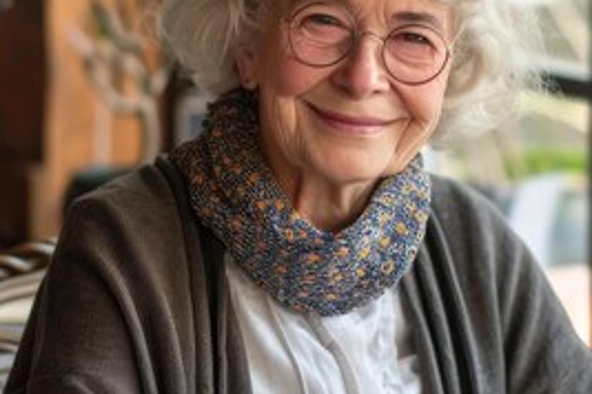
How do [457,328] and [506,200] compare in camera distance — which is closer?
[457,328]

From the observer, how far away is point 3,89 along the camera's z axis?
3537 millimetres

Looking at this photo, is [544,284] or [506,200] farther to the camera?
[506,200]

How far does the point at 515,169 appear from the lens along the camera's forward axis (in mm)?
3066

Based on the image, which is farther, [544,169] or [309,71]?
[544,169]

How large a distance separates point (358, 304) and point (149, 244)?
0.70ft

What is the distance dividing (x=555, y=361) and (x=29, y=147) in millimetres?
1481

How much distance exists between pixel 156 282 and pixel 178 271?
3 centimetres

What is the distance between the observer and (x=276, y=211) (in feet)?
6.63

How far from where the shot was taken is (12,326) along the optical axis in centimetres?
247

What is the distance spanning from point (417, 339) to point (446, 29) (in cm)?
30

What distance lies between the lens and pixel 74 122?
3.41 m

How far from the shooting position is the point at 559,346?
7.09 ft

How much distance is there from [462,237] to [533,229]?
755 millimetres

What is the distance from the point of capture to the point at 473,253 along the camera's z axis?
7.09 ft

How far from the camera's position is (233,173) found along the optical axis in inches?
80.3

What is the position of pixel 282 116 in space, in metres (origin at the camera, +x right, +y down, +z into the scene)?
(-0.01, -0.07, 2.04)

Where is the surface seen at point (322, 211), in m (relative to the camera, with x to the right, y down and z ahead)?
(0.03, 0.01, 2.10)

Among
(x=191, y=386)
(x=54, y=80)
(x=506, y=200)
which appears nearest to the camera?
(x=191, y=386)

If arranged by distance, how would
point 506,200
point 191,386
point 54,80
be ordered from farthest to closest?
point 54,80
point 506,200
point 191,386

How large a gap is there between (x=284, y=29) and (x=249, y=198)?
0.52ft

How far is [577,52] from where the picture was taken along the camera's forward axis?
290 cm

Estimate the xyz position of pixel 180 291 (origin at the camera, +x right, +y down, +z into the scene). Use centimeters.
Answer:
(-10, 8, 200)
